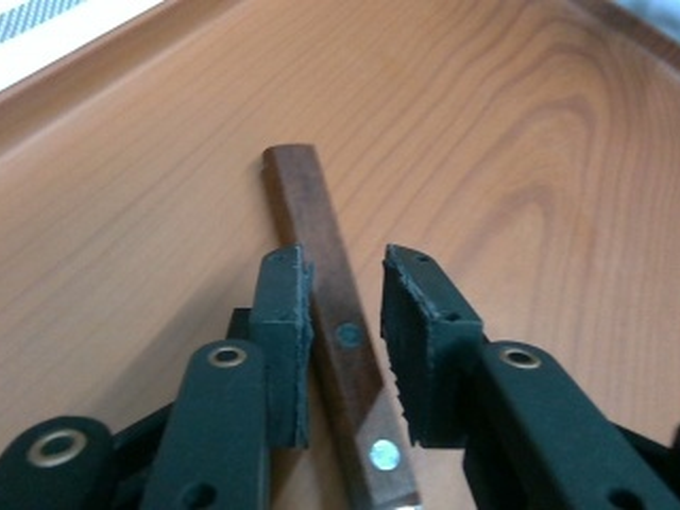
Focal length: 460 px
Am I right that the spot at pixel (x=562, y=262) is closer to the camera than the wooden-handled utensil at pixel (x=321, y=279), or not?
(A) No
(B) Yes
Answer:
A
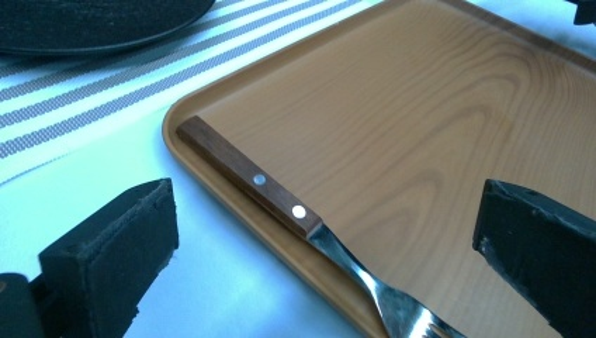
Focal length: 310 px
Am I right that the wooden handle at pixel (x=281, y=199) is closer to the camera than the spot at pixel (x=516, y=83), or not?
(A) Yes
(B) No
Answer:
A
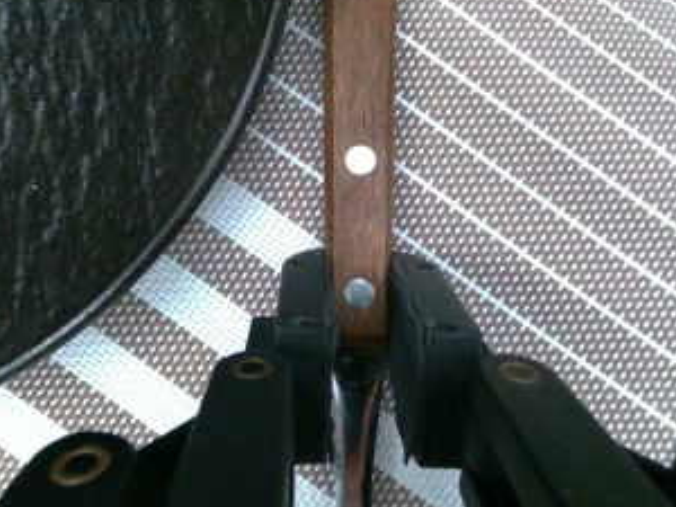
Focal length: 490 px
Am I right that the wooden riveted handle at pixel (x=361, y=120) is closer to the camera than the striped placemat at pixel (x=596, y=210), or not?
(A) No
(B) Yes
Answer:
B
